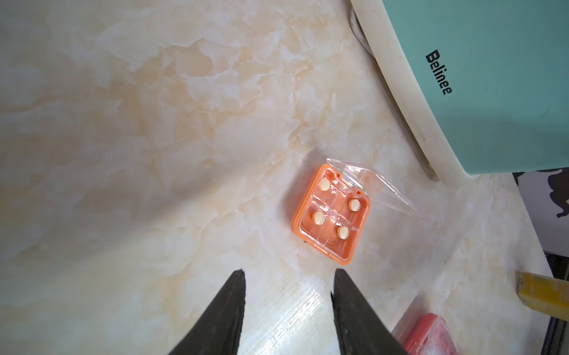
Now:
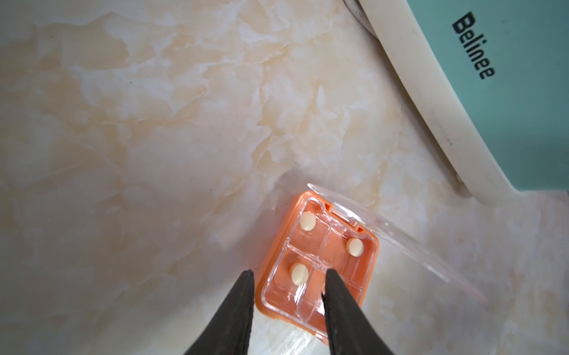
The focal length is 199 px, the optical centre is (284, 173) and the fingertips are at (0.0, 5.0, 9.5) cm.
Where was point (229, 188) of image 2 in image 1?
[274, 160]
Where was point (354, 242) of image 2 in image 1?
[354, 201]
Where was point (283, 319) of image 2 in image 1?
[309, 243]
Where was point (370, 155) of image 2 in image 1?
[366, 144]
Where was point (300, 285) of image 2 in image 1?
[319, 225]
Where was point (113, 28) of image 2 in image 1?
[204, 49]
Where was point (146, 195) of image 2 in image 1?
[225, 160]
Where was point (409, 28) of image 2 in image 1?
[398, 55]
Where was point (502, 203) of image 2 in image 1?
[459, 185]
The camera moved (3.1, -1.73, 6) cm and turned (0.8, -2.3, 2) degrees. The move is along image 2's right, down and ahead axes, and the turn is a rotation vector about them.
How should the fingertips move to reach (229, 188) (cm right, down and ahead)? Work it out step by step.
Same point in image 1: (274, 160)
Lens distortion: small
Corrected for the turn = (274, 160) rotated by (-0.8, 2.3, -2) degrees = (282, 163)
Disparity in x = 282 − 229 = 53 px
Pixels from centre = 282 − 284 = -2 px
Depth = (focal length × move right − pixels from centre × move ahead) ÷ disparity = (199 × 3.1 − (-2) × 6) ÷ 53 = (616.9 − (-12)) ÷ 53 = 628.9 ÷ 53 = 11.9 cm
Right of the camera = (x − centre x) × depth ÷ focal length = (229 − 284) × 11.9 ÷ 199 = -3.3 cm
Down from the camera = (y − centre y) × depth ÷ focal length = (188 − 173) × 11.9 ÷ 199 = 0.9 cm
Offset = (right, down, depth) − fingertips = (-3.3, 0.9, 11.9) − (0.0, 5.0, 9.5) = (-3.3, -4.1, 2.4) cm
Between the fingers? no
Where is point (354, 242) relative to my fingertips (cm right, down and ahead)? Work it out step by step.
Same point in image 1: (354, 201)
Lens distortion: small
Corrected for the turn = (354, 201) rotated by (-0.8, 2.3, -2) degrees = (364, 202)
Disparity in y = 202 − 242 = -40 px
Pixels from centre = 202 − 173 = 29 px
Depth = (focal length × move down − pixels from centre × move ahead) ÷ disparity = (199 × (-1.73) − 29 × 6) ÷ (-40) = (-344.27 − 174) ÷ (-40) = -518.27 ÷ (-40) = 13.0 cm
Right of the camera ≈ 4.5 cm
Down from the camera ≈ 4.2 cm
Offset = (right, down, depth) − fingertips = (4.5, 4.2, 13.0) − (0.0, 5.0, 9.5) = (4.5, -0.8, 3.5) cm
Between the fingers? no
